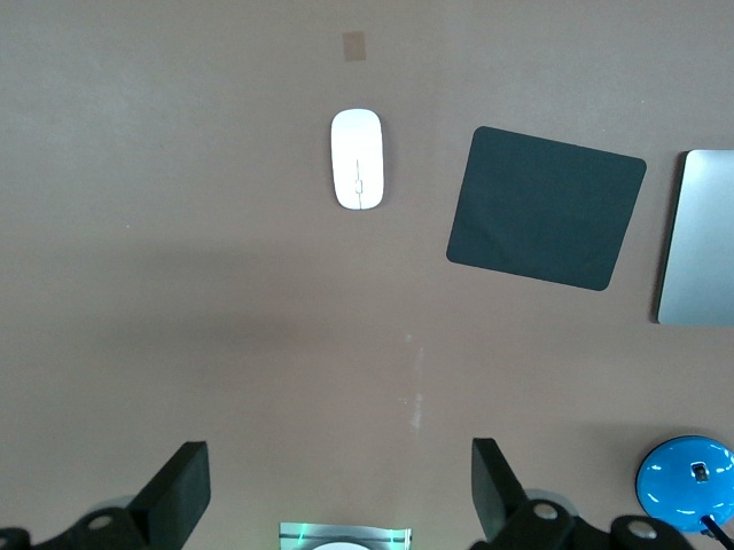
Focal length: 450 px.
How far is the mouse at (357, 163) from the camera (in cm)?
50.9
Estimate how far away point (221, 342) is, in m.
0.58
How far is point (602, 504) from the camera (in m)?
0.63
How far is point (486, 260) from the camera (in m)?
0.55
